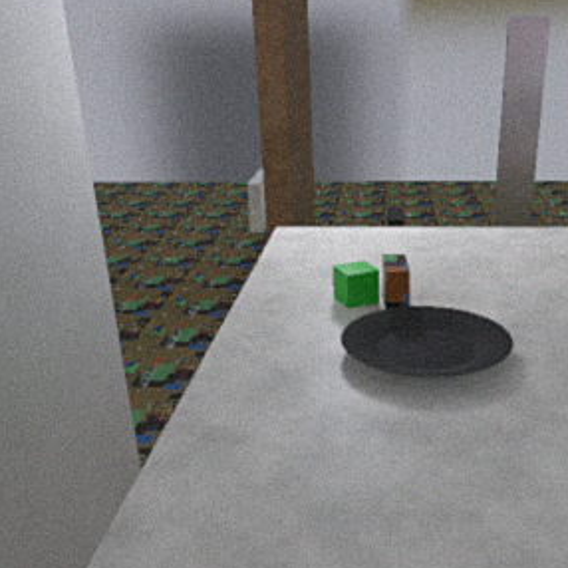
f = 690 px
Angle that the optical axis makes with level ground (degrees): 20
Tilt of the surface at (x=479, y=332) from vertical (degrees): 71
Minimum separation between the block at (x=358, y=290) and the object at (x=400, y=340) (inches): 2.4
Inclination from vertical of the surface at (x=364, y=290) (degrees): 0
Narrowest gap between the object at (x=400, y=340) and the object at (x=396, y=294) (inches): 0.8
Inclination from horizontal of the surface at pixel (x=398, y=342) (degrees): 1
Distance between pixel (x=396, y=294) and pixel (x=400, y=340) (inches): 3.8
